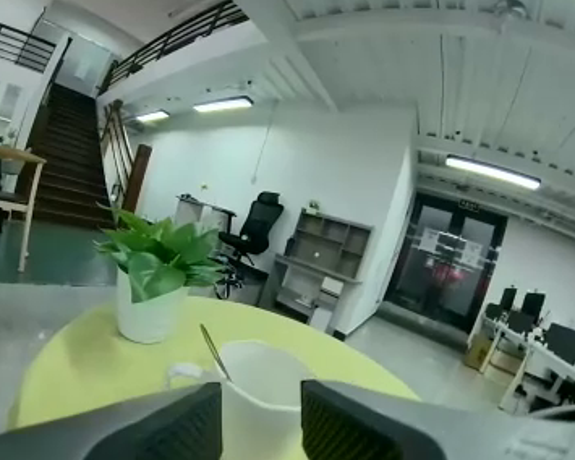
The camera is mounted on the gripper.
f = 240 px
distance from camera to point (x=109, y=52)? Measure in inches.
192.9 in, roughly.
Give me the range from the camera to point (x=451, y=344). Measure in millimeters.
Close to 3619 mm.
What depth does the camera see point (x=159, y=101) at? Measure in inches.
I'd say 159.1 in.
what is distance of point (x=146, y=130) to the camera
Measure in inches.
It's roughly 194.1 in from the lens.
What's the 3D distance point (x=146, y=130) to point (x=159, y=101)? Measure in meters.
It's about 1.216 m.
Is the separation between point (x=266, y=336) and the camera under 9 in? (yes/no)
No
